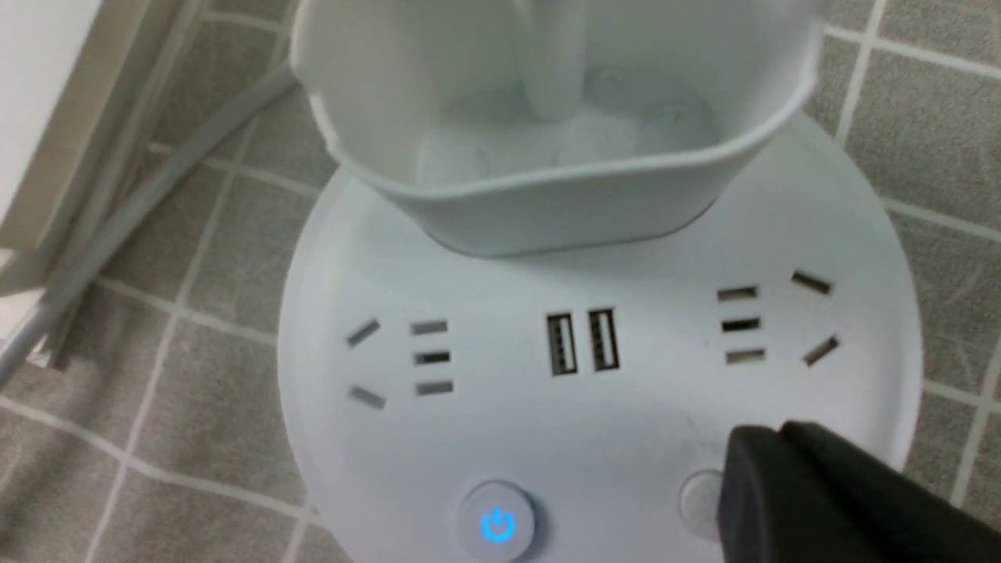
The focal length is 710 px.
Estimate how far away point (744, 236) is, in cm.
14.3
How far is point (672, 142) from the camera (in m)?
0.150
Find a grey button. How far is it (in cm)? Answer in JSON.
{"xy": [495, 513], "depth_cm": 14.0}
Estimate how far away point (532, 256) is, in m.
0.146
